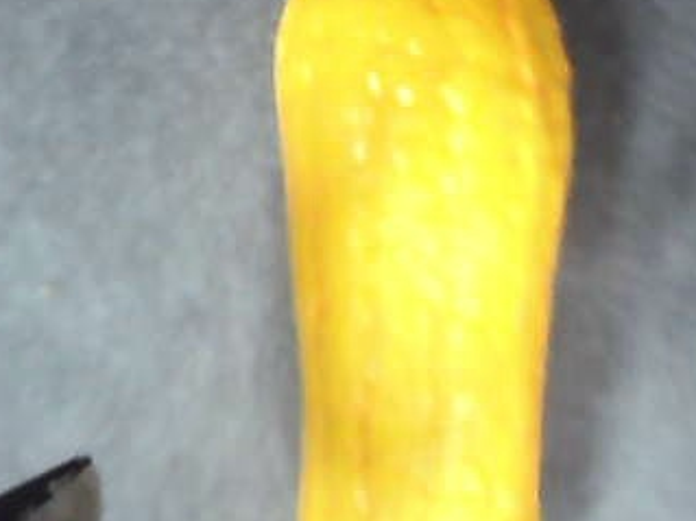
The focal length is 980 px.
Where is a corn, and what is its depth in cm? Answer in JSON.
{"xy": [424, 323], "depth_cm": 13.0}
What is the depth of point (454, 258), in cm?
12.7
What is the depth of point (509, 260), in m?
0.13
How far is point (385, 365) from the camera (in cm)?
13.3
